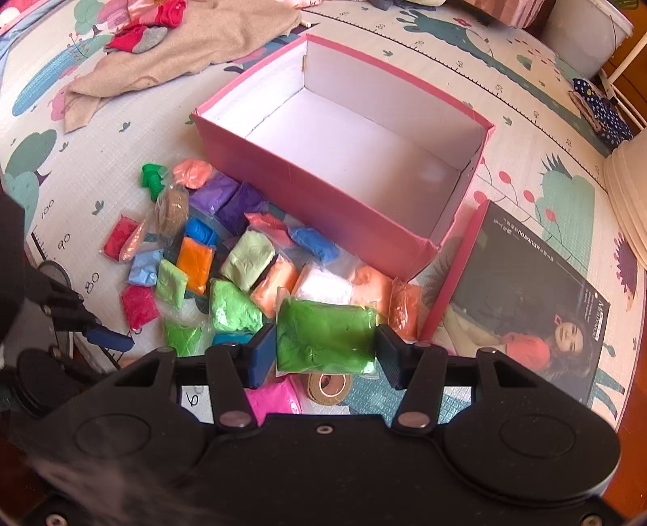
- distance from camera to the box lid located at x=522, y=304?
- Somewhere near 30.5cm.
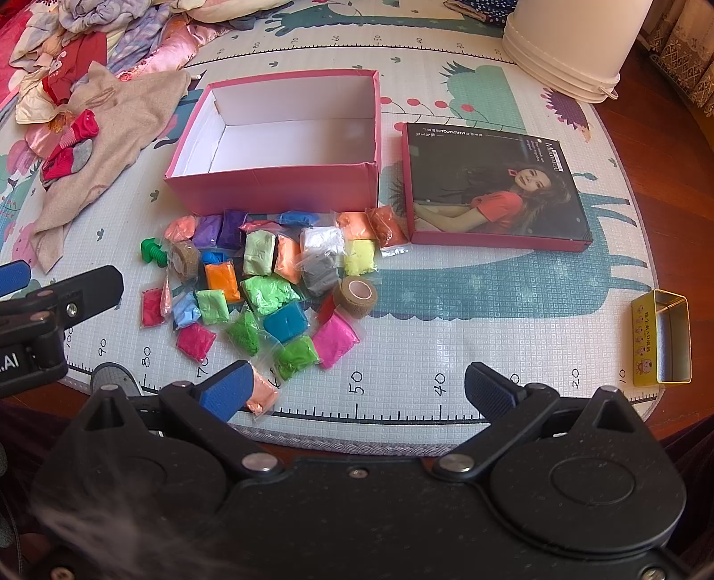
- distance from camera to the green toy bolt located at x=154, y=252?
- Somewhere near 43.6cm.
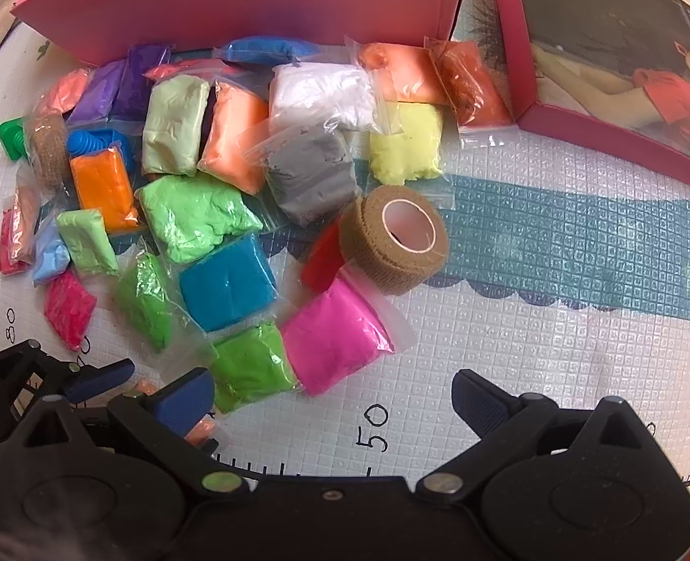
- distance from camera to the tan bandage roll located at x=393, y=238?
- Somewhere near 16.2cm.
